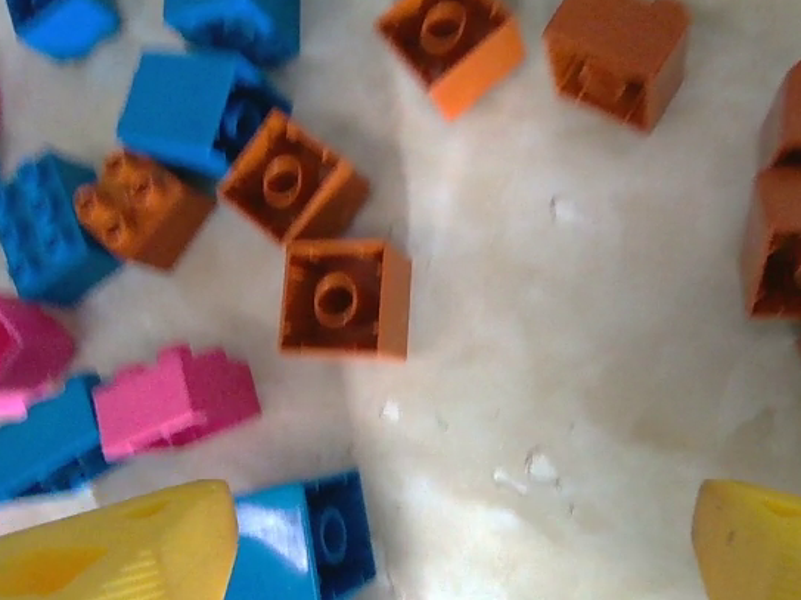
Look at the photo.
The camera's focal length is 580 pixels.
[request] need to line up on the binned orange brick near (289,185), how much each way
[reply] Left 2.1 inches and up 1.0 inches.
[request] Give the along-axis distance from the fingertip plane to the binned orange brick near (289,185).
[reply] 4.2 inches.
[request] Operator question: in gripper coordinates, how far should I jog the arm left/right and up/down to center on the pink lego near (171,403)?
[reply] Left 3.1 inches and down 0.9 inches.
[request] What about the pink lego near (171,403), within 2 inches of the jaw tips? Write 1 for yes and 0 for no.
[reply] 0
